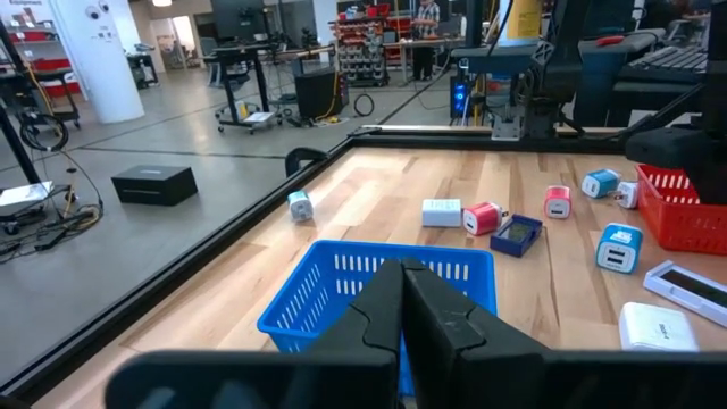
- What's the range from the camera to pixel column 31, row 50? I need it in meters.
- Roughly 4.42 m
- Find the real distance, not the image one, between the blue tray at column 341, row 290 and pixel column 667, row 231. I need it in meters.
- Roughly 0.33 m
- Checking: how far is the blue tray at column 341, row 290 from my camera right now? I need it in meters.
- Roughly 0.34 m
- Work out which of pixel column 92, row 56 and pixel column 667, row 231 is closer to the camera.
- Pixel column 667, row 231
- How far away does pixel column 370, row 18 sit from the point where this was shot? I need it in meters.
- Roughly 4.39 m
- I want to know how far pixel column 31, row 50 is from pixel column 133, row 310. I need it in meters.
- Roughly 5.95 m
